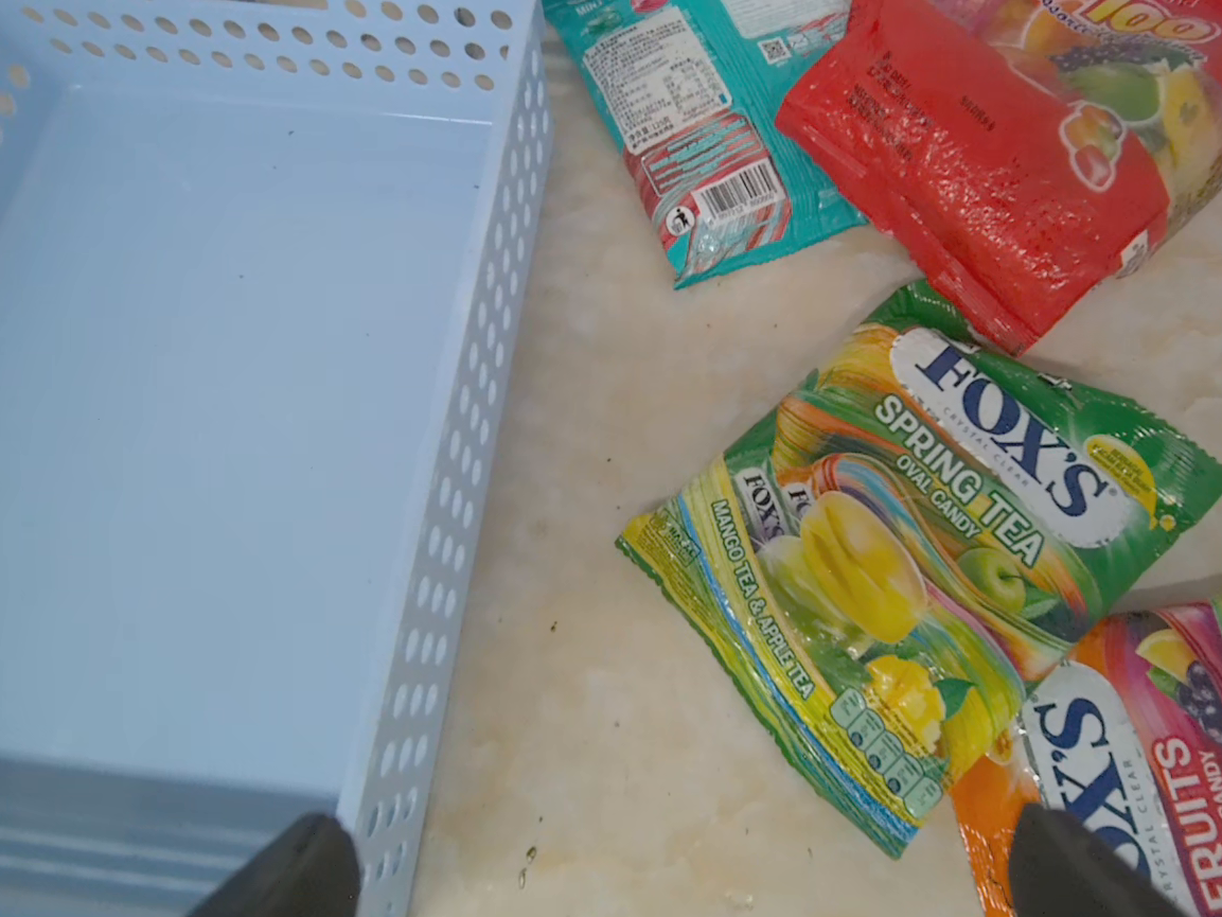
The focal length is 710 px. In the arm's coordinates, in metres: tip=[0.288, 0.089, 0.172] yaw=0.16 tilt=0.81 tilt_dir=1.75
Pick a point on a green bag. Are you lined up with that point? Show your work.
Green bag: pixel (927, 547)
Where the gripper would land if it went straight down: (696, 749)
Error right in the image ≈ 0.080 m
Error up in the image ≈ 0.061 m
Image right, in the arm's axes = (cos(yaw), sin(yaw)) = (cos(0.16), sin(0.16)) = (0.987, 0.159)
Image up, in the arm's axes = (-sin(yaw), cos(yaw)) = (-0.159, 0.987)
Move = error right × image right + error up × image up = 0.080 × (0.987, 0.159) + 0.061 × (-0.159, 0.987) = (0.069, 0.073) m
New position = tip + move = (0.288, 0.089) + (0.069, 0.073) = (0.357, 0.162) m
Length of the move = √(0.069² + 0.073²) = 0.100 m
Lined up (within 0.02 m)? 0.100 ≥ 0.02, so no
